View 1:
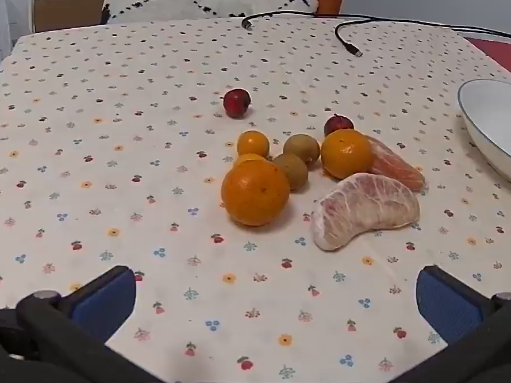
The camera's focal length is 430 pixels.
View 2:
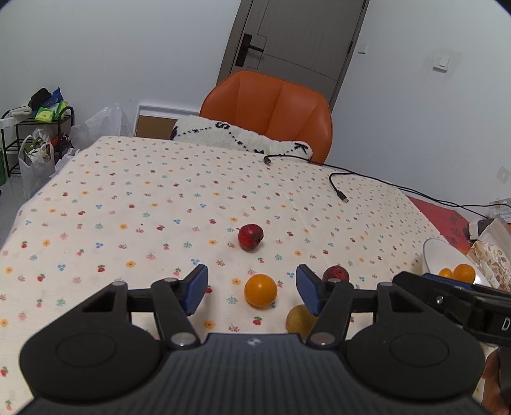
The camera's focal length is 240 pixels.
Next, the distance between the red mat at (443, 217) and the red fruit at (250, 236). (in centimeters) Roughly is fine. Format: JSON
{"result_cm": 67}
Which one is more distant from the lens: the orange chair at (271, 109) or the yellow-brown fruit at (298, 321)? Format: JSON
{"result": "orange chair"}
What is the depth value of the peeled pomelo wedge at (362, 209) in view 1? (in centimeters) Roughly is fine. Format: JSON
{"result_cm": 29}
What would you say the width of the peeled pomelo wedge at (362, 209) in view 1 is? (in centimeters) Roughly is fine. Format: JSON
{"result_cm": 4}
